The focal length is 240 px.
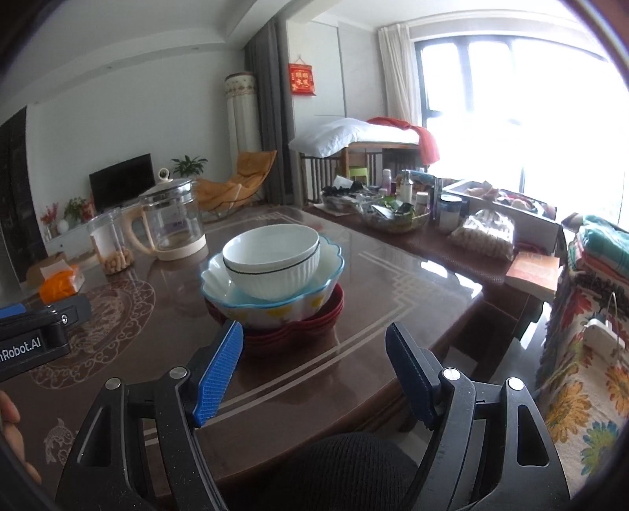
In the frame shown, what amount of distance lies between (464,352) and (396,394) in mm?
573

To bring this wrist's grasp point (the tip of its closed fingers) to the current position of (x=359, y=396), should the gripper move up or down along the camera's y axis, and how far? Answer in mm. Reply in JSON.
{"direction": "down", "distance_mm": 99}

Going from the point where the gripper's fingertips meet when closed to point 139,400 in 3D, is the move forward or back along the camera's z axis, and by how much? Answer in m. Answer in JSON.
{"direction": "back", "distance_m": 0.069}

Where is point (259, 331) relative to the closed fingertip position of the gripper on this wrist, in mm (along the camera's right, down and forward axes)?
(-54, 36, 106)

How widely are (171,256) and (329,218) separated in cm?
57.8

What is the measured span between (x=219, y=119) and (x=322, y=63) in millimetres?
1458

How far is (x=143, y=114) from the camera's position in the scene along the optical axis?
2018 millimetres

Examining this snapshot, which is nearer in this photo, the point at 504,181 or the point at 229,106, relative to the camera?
the point at 504,181

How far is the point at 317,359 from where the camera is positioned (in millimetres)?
261

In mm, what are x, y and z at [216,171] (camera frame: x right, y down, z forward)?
(-1213, -1129, 2782)

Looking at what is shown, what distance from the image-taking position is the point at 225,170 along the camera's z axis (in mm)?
2843

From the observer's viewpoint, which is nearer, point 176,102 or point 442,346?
point 442,346

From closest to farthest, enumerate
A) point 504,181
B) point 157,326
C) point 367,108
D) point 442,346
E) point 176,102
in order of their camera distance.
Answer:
point 442,346
point 157,326
point 504,181
point 176,102
point 367,108

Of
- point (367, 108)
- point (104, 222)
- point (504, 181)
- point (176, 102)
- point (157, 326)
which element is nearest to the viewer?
point (157, 326)

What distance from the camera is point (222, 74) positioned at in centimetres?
233.8

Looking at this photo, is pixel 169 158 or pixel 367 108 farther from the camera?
pixel 367 108

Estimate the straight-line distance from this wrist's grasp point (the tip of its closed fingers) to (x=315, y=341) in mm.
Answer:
169

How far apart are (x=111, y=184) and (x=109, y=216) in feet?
8.51

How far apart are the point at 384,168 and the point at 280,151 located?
1.55 meters

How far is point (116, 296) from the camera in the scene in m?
0.40

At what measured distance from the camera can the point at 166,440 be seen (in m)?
0.04

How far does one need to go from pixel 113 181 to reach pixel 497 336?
3459 mm

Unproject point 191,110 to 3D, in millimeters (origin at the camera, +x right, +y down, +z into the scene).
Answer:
(-1488, -1865, 2328)

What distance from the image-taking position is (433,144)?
226.2cm

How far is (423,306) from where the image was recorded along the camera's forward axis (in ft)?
1.06

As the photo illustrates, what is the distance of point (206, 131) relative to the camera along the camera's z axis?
8.317 feet

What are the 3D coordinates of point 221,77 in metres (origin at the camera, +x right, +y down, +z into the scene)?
(-1.173, -2.387, 2.348)
